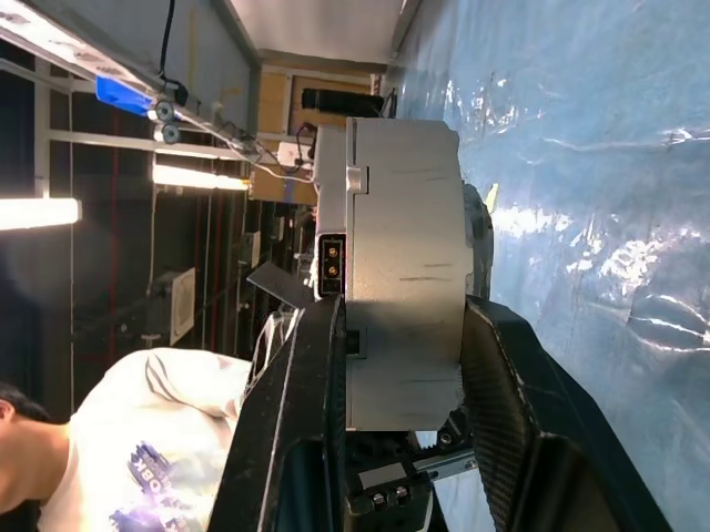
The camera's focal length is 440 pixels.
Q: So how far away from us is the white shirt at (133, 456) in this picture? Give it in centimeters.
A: 77.4 cm
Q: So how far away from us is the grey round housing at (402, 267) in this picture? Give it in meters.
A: 0.093 m
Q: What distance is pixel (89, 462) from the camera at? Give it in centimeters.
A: 77.4 cm
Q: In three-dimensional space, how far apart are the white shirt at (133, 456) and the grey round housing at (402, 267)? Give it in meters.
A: 0.855 m
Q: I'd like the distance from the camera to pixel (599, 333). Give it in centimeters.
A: 19.6 cm
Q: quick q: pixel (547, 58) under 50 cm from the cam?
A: yes
